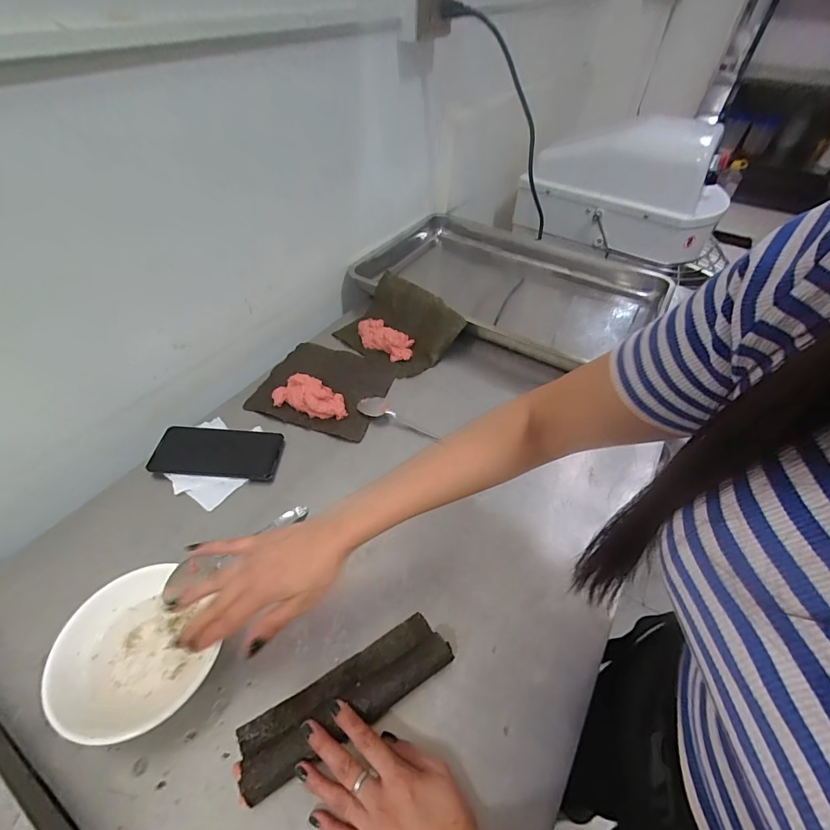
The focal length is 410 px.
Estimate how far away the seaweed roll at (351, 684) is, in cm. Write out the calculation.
Edges: (238, 780), (443, 637)
True size parallel to the image plane ≈ 23.4 cm
Apparent size = √((443 - 238)² + (780 - 637)²) = 250 px
Distance from the camera = focal length × true size / apparent size = 410 × 23.4 / 250 = 38.4 cm
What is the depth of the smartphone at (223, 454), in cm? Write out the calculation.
Edges: (153, 451), (280, 460)
True size parallel to the image plane ≈ 17.6 cm
Apparent size = √((280 - 153)² + (460 - 451)²) = 127 px
Distance from the camera = focal length × true size / apparent size = 410 × 17.6 / 127 = 56.8 cm
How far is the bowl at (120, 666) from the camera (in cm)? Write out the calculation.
Edges: (58, 735), (220, 643)
True size parallel to the image plane ≈ 17.5 cm
Apparent size = √((220 - 58)² + (735 - 643)²) = 186 px
Distance from the camera = focal length × true size / apparent size = 410 × 17.5 / 186 = 38.6 cm
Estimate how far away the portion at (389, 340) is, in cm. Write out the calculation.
Edges: (357, 326), (412, 353)
True size parallel to the image plane ≈ 10.9 cm
Apparent size = √((412 - 357)² + (353 - 326)²) = 61 px
Distance from the camera = focal length × true size / apparent size = 410 × 10.9 / 61 = 73.3 cm
